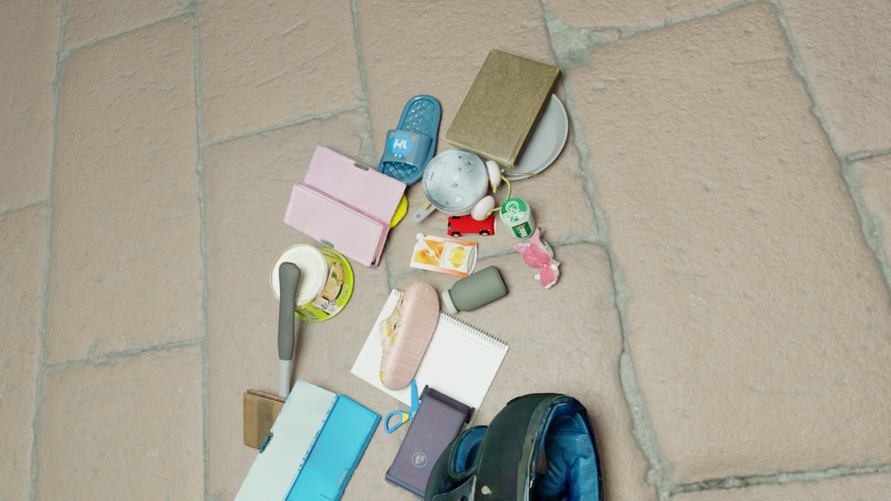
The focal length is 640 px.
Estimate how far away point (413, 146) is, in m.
1.218
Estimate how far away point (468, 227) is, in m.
1.175
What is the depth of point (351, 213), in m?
1.214
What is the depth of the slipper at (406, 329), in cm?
113.0
